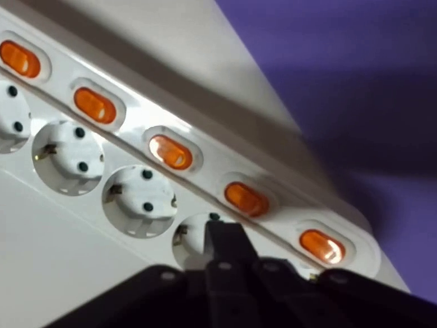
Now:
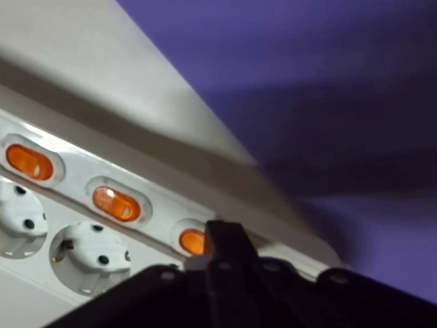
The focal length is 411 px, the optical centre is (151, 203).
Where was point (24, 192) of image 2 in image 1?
[83, 135]
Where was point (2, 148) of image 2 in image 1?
[71, 90]
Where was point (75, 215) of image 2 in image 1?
[131, 158]
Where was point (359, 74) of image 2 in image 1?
[413, 52]
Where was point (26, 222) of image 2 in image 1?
[80, 165]
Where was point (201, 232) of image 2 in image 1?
[245, 186]
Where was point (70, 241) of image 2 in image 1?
[119, 187]
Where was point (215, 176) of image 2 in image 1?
[260, 139]
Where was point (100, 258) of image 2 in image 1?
[145, 205]
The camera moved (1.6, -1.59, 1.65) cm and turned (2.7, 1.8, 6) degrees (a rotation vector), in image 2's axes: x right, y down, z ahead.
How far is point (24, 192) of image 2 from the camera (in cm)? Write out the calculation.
Match in image 1: (83, 135)
Lens distortion: small
Without the rotation = (83, 135) rotated by (-2.7, -1.8, -6) degrees = (64, 163)
Shift in x = 64 - 24 = 40 px
Pixels from centre = 64 - 151 = -87 px
Depth = (focal length × move right - pixels from centre × move ahead) / shift = (411 × 1.6 - (-87) × 1.65) / 40 = (657.6 - (-143.55)) / 40 = 801.15 / 40 = 20.0 cm
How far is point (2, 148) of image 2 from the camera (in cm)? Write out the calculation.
Match in image 1: (71, 90)
Lens distortion: small
Without the rotation = (71, 90) rotated by (-2.7, -1.8, -6) degrees = (48, 119)
Shift in x = 48 - 2 = 46 px
Pixels from centre = 48 - 151 = -103 px
Depth = (focal length × move right - pixels from centre × move ahead) / shift = (411 × 1.6 - (-103) × 1.65) / 46 = (657.6 - (-169.95)) / 46 = 827.55 / 46 = 18.0 cm
